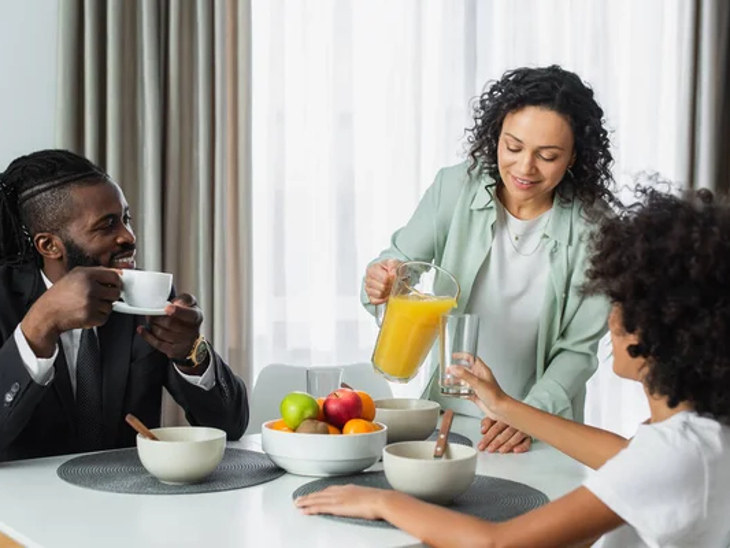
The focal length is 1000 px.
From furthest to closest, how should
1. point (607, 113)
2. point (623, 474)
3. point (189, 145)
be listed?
point (607, 113) → point (189, 145) → point (623, 474)

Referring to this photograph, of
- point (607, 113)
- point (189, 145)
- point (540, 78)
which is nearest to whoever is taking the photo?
point (540, 78)

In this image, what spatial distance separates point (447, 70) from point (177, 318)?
218cm

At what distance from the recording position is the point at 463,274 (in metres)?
2.31

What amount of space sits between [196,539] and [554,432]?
26.3 inches

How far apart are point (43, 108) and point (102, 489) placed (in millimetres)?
1633

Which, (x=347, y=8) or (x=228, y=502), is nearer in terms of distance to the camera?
(x=228, y=502)

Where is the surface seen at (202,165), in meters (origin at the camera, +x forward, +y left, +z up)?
(3.03, 0.50, 0.33)

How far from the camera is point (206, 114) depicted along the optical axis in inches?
119

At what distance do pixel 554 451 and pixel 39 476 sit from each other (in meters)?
0.93

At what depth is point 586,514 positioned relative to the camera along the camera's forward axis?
1.22 meters

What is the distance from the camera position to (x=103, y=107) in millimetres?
2886

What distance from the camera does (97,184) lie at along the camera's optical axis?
191 centimetres

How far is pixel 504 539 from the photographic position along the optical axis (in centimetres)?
125

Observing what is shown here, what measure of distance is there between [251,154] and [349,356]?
799 mm

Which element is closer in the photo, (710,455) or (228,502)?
(710,455)

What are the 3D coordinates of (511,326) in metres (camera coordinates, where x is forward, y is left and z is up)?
(2.28, -0.33, -0.12)

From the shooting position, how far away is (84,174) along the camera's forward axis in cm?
192

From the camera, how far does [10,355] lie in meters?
1.60

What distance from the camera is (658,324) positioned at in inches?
49.8

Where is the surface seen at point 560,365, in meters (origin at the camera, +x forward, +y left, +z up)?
(2.17, -0.43, -0.20)

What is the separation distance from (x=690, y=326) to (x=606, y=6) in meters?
2.95

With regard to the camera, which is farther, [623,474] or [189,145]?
[189,145]
